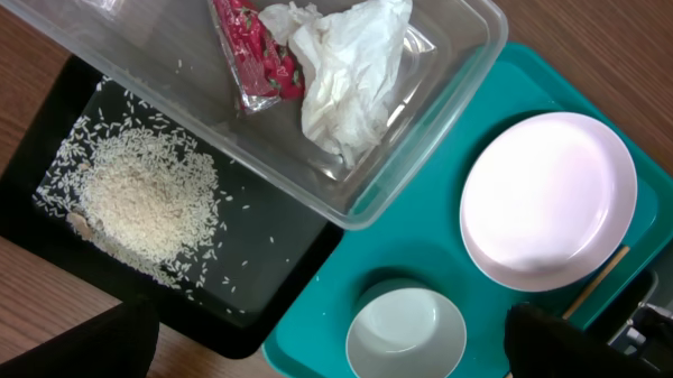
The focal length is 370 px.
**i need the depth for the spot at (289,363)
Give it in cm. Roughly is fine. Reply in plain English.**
The spot at (289,363) has a depth from the camera of 41 cm.

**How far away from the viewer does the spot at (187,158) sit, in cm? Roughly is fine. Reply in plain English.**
Seen from the camera, the spot at (187,158) lies at a depth of 35 cm.

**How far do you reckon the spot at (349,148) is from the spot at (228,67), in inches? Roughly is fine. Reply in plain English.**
The segment joining the spot at (349,148) and the spot at (228,67) has a length of 5 in.

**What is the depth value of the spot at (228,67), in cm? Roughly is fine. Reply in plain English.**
From where the picture was taken, the spot at (228,67) is about 33 cm away.

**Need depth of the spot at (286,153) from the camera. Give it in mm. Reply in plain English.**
From the lens, the spot at (286,153) is about 354 mm away.

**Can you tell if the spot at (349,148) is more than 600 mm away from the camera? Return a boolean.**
False

